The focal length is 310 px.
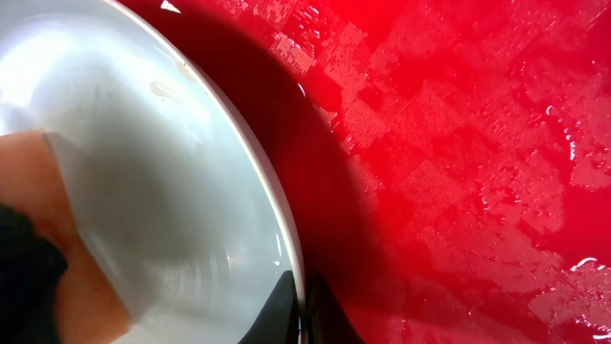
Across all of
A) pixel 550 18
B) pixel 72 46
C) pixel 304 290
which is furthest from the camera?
pixel 72 46

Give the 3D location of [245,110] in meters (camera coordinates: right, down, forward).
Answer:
(-0.017, -0.018, 0.094)

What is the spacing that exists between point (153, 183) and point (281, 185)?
0.164 feet

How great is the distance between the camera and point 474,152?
75 millimetres

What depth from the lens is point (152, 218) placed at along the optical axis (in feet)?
0.381

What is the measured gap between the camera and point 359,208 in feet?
0.290

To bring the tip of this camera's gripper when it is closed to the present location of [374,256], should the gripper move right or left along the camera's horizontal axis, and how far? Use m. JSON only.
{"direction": "right", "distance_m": 0.021}

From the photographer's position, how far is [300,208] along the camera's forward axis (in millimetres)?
95

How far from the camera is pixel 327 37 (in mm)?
80

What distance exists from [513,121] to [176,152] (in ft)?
0.318

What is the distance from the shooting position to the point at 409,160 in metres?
0.080

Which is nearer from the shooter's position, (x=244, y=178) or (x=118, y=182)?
(x=244, y=178)

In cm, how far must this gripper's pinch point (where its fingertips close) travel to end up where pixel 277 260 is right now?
1.2

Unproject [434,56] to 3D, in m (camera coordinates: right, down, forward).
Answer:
(0.031, -0.027, 0.073)

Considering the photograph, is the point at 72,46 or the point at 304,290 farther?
the point at 72,46

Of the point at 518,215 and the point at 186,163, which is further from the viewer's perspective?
the point at 186,163

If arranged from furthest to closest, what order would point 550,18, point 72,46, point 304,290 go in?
point 72,46, point 304,290, point 550,18

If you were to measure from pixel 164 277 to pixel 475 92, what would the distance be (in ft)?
0.406

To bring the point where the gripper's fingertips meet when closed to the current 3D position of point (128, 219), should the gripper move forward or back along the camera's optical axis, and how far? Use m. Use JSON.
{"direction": "forward", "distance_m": 0.026}

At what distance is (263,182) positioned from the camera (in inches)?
3.63

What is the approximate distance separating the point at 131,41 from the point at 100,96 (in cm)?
2.5

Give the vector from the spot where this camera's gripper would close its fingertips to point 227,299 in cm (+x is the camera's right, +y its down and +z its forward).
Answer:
(-2.7, 1.3, 1.9)

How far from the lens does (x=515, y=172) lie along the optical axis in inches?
2.87

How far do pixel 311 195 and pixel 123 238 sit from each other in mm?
84

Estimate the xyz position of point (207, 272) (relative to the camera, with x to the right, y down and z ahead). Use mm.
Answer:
(-35, 38, 114)

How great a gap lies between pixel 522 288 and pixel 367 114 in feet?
0.196

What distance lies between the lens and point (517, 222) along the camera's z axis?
75mm
